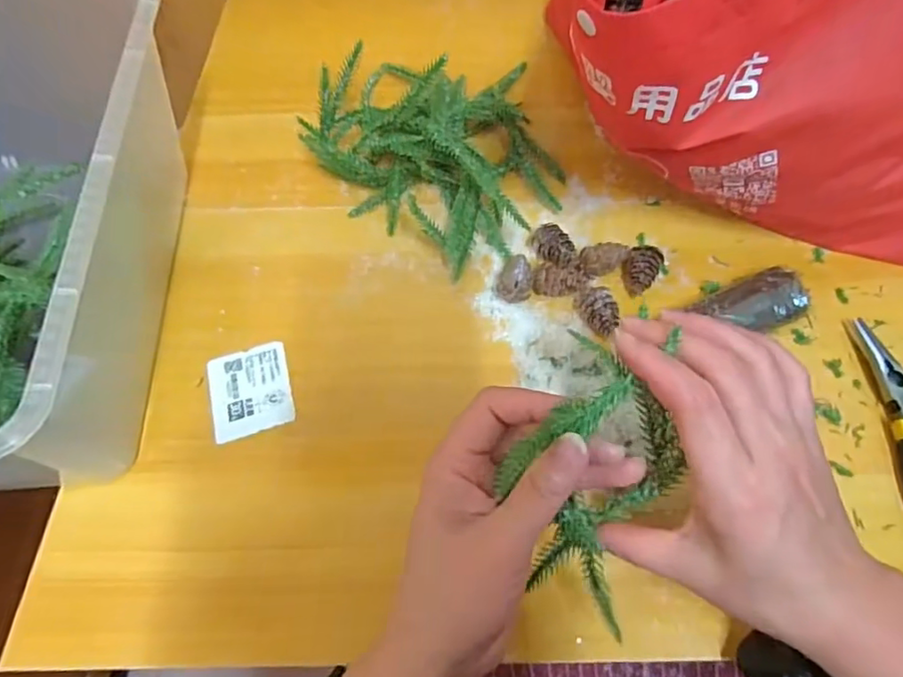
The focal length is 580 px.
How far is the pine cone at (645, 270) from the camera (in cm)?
39.4
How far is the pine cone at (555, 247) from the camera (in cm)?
40.1
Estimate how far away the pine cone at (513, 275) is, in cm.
39.4
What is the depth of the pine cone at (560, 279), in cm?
39.2
